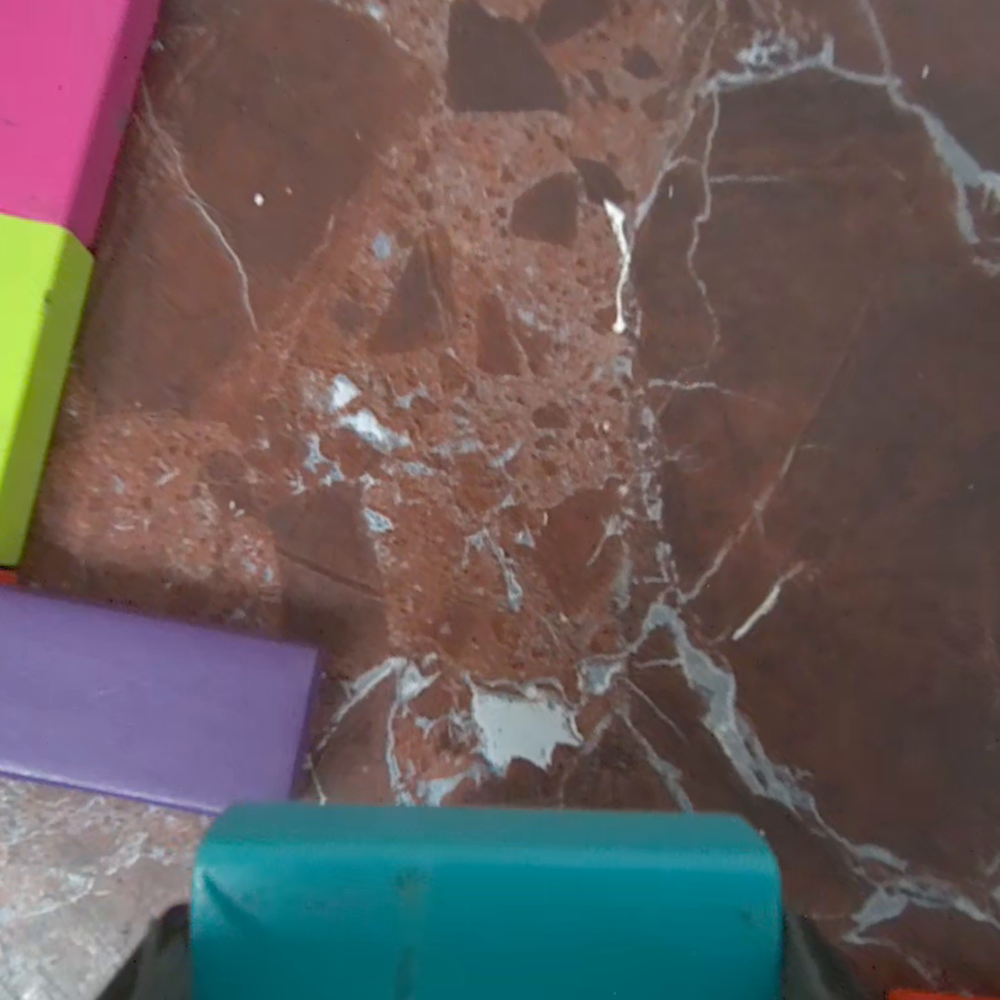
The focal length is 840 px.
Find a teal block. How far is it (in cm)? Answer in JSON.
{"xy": [466, 983], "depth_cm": 8.4}
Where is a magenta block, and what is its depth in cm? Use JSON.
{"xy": [62, 20], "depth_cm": 16.1}
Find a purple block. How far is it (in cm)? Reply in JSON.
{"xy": [95, 700], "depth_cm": 14.4}
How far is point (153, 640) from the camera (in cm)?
14.6
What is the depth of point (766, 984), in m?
0.083
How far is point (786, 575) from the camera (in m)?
0.169
